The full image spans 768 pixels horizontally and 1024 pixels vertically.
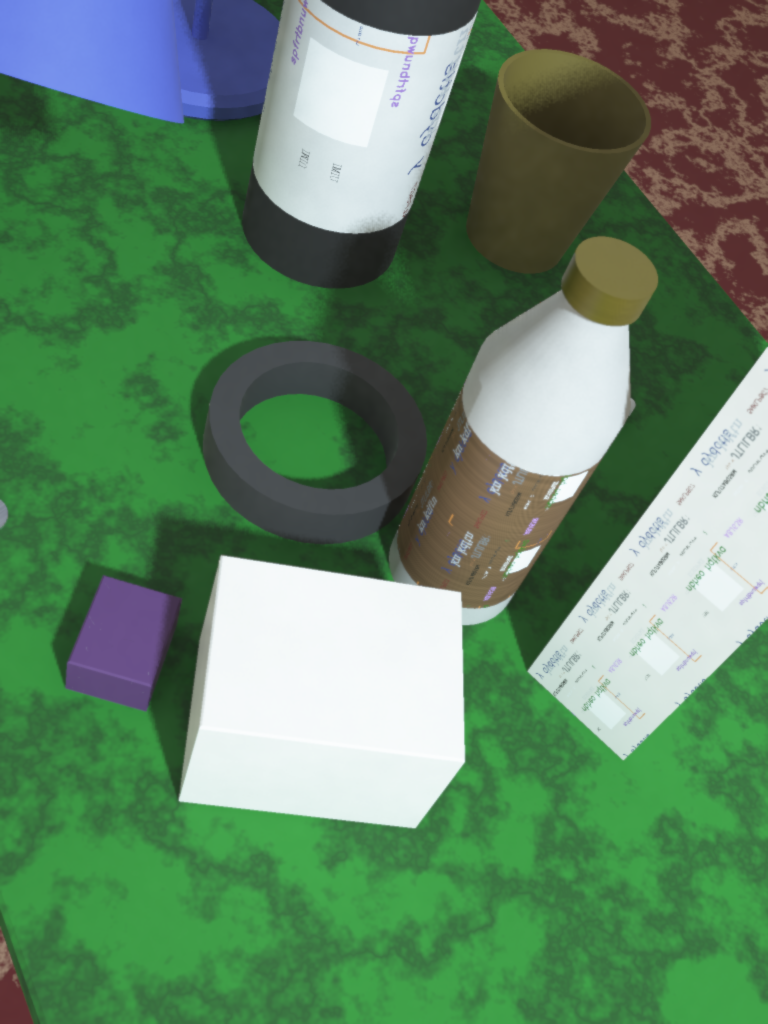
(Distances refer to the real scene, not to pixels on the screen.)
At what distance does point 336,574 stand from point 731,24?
269.9cm

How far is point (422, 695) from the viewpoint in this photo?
0.426 meters

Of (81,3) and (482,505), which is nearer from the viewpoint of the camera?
(81,3)

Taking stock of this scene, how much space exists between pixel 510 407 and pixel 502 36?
500 millimetres

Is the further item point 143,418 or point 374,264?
point 374,264

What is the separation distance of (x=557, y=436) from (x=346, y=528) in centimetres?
13.8

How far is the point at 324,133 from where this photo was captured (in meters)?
0.557

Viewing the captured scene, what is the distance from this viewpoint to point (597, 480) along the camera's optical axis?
602mm

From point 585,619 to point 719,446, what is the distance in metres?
0.116

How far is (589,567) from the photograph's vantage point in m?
0.568

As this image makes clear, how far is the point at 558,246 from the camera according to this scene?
0.667 m

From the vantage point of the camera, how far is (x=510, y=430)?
1.402 feet

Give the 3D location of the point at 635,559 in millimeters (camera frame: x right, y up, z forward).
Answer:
(95, -18, 440)

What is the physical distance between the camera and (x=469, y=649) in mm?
524

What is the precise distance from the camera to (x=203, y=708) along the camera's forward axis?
1.319ft

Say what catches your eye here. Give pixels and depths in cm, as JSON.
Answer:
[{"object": "cup", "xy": [546, 171], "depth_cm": 61.3}, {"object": "bottle", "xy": [526, 433], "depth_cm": 42.4}]

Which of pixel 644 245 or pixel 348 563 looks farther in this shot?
pixel 644 245

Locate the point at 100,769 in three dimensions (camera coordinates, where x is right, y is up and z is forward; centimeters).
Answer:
(-10.9, -9.9, 45.1)
